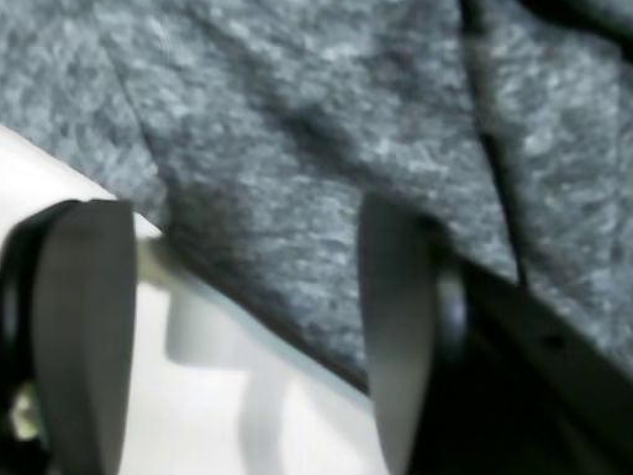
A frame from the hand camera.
true distance pixel x=629, y=434 to pixel x=45, y=141 (inches): 5.1
measured distance pixel x=446, y=267 to pixel x=191, y=31 (inches): 3.5
pixel x=446, y=267 compared to pixel x=318, y=291, nearer: pixel x=446, y=267
camera depth of pixel x=354, y=157 (inches): 6.1
pixel x=629, y=434 camera distance (inches): 2.5
farther object (pixel x=45, y=141 | pixel x=61, y=310): pixel x=45, y=141
depth to pixel x=191, y=31 (inches): 5.7
